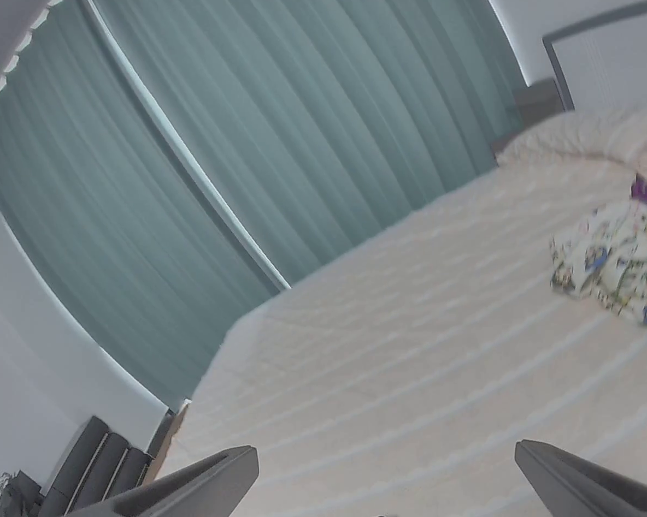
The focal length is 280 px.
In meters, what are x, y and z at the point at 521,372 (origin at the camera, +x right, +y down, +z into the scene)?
(0.277, 0.154, 0.314)

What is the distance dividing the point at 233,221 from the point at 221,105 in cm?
61.1

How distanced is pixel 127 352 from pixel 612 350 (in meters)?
2.629

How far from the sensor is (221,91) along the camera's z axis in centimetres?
136.6

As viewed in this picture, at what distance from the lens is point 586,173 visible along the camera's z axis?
59.4 cm

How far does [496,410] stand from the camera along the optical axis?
29.2 cm

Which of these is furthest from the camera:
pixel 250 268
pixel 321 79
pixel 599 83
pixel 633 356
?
pixel 250 268

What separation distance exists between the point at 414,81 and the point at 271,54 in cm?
71.8

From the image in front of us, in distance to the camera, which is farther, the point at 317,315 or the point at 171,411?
the point at 171,411

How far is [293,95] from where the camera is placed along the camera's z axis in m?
1.365

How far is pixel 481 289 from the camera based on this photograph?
0.520 metres

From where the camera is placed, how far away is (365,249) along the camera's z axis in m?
1.169

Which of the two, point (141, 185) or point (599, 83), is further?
point (141, 185)

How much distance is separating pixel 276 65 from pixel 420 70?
28.17 inches

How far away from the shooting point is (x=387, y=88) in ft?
4.381

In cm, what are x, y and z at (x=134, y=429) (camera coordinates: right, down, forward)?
(-149.6, 119.6, 173.4)

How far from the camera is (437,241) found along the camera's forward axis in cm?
83.8

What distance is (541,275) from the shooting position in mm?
438

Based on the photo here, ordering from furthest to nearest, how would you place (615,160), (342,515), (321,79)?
(321,79)
(615,160)
(342,515)

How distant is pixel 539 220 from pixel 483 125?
3.619 feet

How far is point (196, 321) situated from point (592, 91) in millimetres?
2526

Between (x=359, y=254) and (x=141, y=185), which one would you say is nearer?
(x=359, y=254)

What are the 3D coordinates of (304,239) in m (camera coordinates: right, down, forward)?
(-0.106, -0.104, 1.617)
